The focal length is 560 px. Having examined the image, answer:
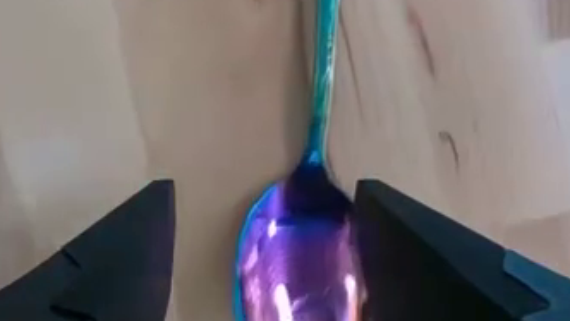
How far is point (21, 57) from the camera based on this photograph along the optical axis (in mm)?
162

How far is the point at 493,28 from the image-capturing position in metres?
0.19

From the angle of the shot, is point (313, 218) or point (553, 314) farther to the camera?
point (313, 218)

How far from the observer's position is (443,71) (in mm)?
186

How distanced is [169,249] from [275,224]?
0.202 feet

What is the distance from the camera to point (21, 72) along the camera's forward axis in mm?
162

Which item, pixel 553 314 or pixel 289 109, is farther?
pixel 289 109

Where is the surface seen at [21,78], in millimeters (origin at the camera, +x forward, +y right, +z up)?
(162, -81, 25)

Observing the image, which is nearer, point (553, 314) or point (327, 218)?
point (553, 314)

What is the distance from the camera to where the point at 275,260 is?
15.6 centimetres

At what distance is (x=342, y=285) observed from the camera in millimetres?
155

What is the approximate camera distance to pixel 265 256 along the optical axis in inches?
6.17

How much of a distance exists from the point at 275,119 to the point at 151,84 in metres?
0.04

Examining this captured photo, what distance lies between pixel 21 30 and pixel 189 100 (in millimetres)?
57

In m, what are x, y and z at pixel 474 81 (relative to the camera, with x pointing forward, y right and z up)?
(0.187, 0.061, 0.026)

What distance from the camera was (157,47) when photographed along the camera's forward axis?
0.557 feet

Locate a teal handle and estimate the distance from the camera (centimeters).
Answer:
(325, 16), 17.6 centimeters

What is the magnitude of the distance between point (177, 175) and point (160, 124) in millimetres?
17
